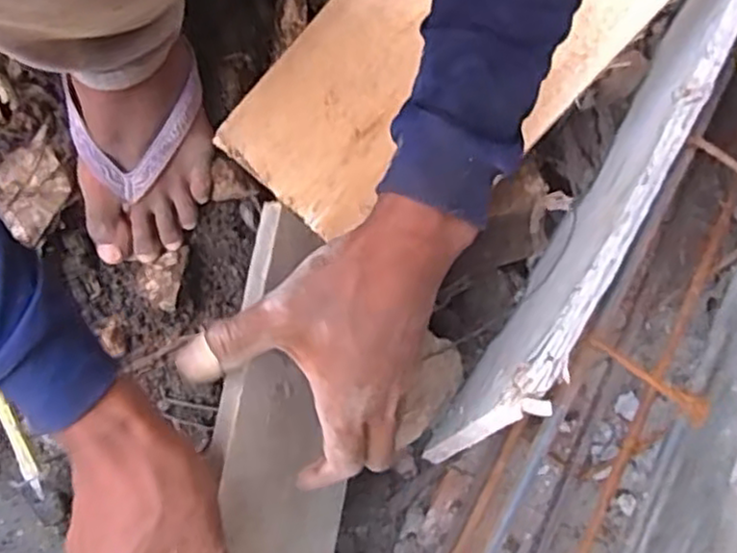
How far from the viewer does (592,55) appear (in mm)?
534

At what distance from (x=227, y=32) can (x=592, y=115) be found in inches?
12.41

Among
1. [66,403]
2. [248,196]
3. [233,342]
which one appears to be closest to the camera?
[66,403]

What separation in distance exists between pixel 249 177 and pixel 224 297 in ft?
0.341

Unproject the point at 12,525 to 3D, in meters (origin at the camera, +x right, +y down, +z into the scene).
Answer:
(-0.305, 0.213, 0.564)

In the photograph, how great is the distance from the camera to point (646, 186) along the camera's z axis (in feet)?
1.513

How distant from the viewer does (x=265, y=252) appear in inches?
16.13

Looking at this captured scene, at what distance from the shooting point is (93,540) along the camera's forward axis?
0.321 m

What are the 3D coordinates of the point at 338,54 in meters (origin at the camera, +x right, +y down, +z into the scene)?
(-0.024, -0.164, 0.546)

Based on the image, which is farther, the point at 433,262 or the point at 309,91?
the point at 309,91

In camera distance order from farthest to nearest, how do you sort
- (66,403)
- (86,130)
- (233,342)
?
(86,130) > (233,342) > (66,403)

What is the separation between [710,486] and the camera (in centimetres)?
49.4

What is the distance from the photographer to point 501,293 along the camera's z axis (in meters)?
0.644

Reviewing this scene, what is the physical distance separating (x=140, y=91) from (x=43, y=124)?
3.52 inches

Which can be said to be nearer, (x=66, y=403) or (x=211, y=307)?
(x=66, y=403)

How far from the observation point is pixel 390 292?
35.8cm

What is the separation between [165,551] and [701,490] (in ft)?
1.246

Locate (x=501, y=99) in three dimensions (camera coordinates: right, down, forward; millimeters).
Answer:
(66, -88, 372)

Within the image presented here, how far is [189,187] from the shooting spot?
0.549m

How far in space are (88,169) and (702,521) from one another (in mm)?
507

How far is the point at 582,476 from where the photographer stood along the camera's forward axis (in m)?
0.591

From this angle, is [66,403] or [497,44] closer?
[66,403]

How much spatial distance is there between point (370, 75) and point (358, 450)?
286mm
